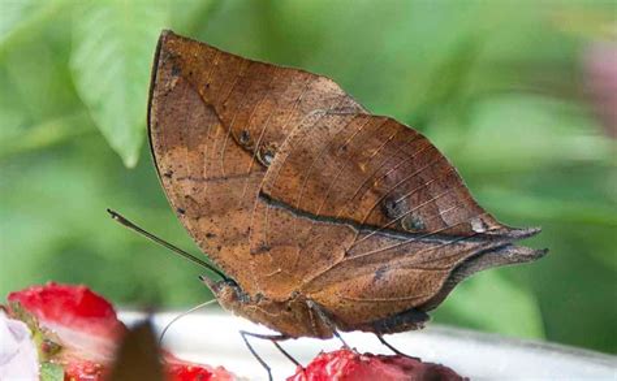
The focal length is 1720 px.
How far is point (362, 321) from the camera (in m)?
0.31
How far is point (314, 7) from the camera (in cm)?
46.8
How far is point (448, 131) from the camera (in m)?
0.46
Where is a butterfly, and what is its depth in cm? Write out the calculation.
Location: (313, 195)
Edges: (152, 98), (453, 285)
Size in pixels = √((453 − 152)² + (285 − 98)²) = 354 px
Physical size ≈ 6.4 cm
Distance from the camera = focal length × physical size ÷ size in pixels = 1720 × 6.4 ÷ 354 = 31.1 cm
